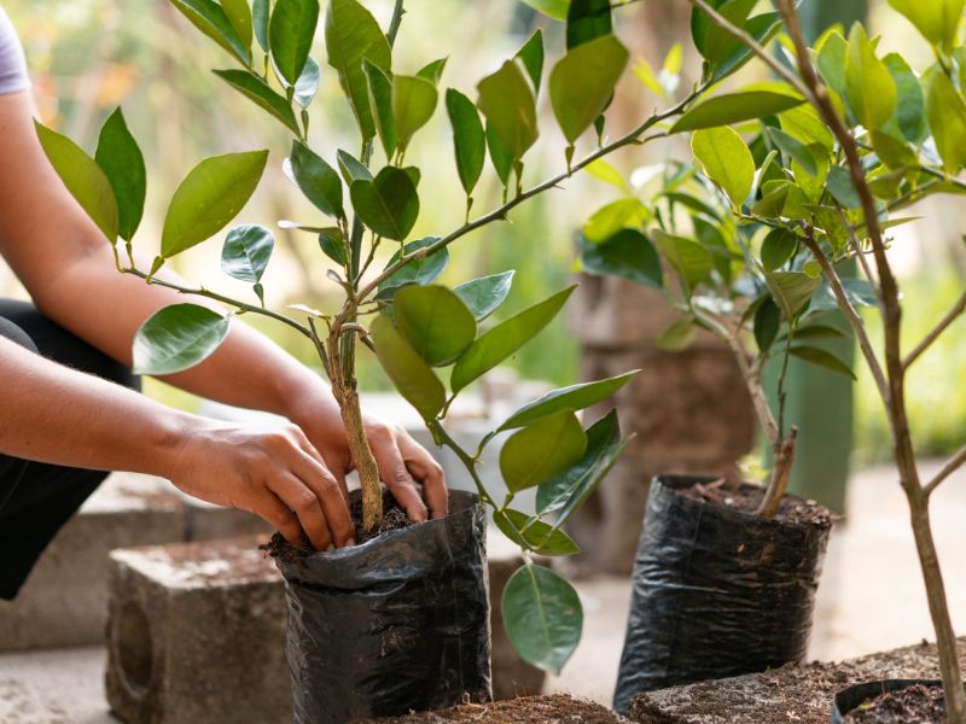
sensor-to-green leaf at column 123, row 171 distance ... 1.29 metres
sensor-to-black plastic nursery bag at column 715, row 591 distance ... 1.59 metres
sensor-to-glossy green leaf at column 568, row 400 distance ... 1.29 metres
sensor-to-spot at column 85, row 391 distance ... 1.37 metres
